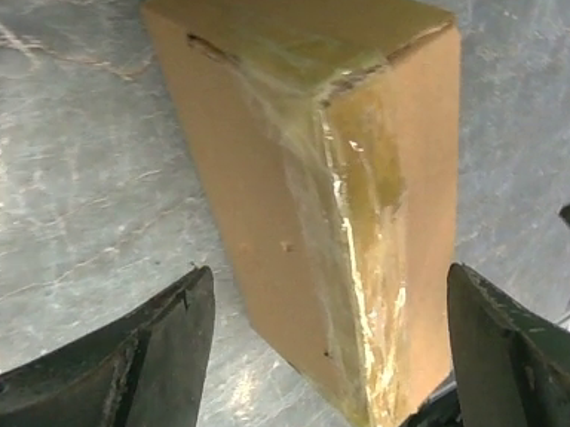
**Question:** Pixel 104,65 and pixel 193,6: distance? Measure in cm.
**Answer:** The distance from pixel 104,65 to pixel 193,6 is 3.7 cm.

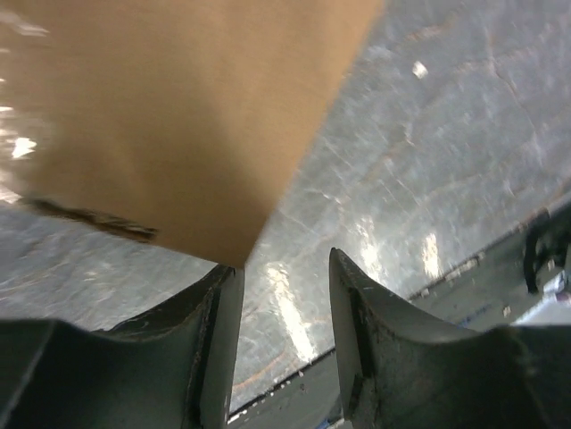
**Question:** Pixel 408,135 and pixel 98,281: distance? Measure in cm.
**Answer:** The distance from pixel 408,135 to pixel 98,281 is 16.6 cm.

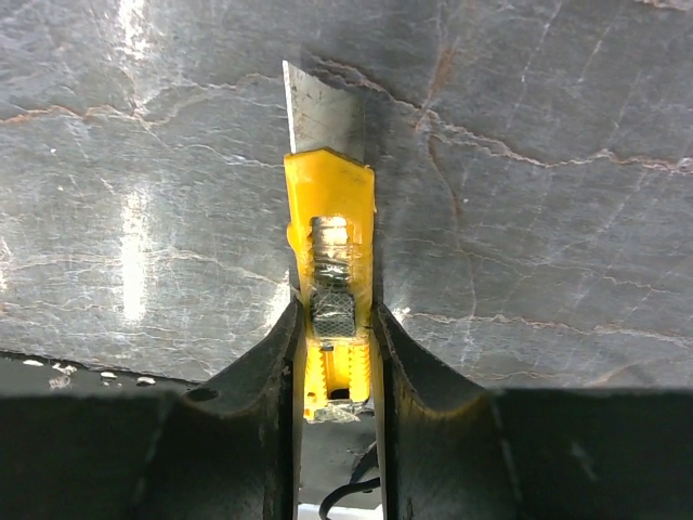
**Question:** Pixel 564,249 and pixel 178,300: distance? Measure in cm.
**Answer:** The distance from pixel 564,249 to pixel 178,300 is 13.0 cm.

